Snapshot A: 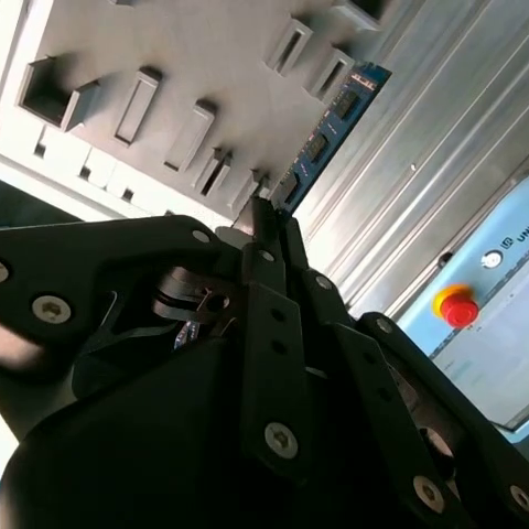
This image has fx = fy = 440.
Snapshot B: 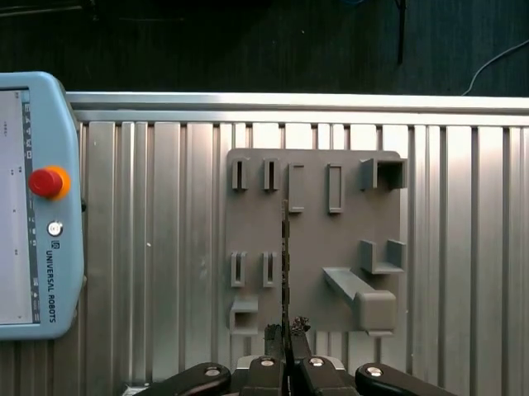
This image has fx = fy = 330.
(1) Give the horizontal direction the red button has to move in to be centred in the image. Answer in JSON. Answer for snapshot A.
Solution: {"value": "left"}
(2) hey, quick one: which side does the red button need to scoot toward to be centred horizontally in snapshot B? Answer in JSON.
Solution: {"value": "right"}
